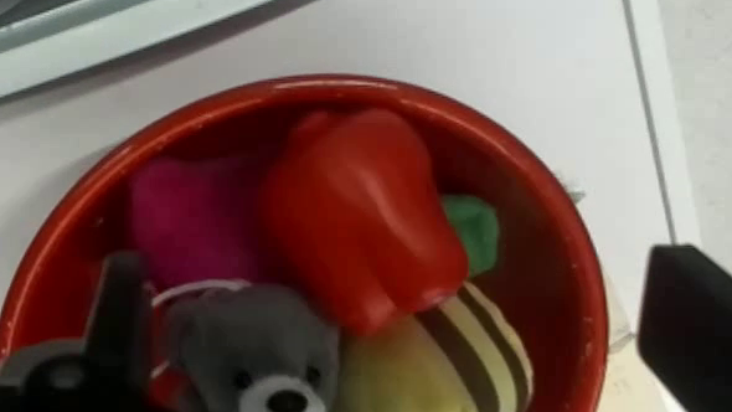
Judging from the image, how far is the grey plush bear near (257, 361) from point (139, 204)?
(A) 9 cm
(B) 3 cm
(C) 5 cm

C

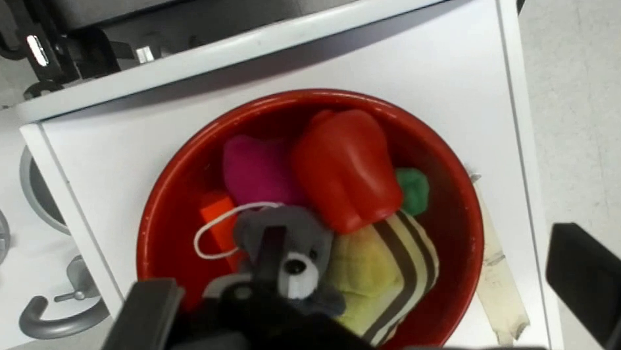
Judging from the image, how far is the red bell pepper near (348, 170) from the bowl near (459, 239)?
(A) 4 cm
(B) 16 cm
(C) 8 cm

C

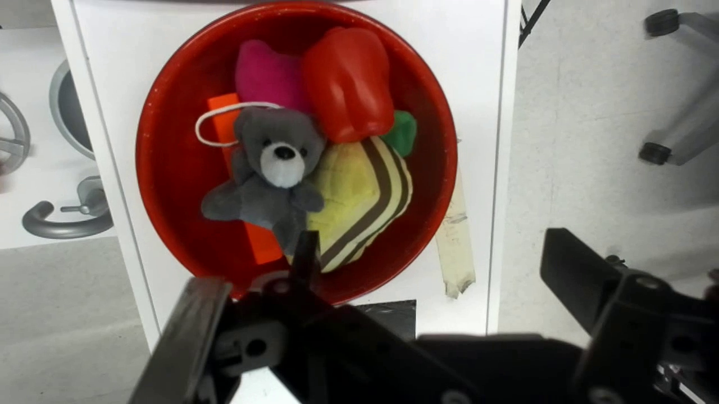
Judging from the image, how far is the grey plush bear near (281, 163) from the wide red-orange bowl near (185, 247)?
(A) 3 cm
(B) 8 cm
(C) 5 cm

B

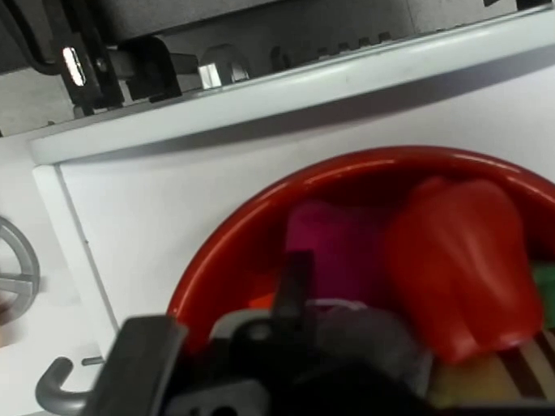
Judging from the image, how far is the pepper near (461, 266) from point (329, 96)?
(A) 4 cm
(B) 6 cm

B

